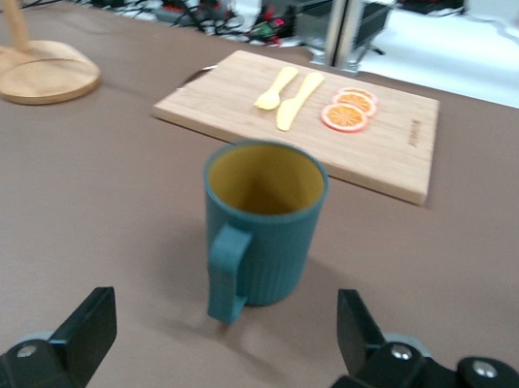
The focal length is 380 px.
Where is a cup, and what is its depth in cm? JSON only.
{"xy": [266, 223], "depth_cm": 22.1}
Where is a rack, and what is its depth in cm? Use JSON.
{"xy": [28, 58], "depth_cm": 56.6}
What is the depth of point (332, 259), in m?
0.320
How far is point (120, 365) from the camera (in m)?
0.239
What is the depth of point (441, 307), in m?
0.290
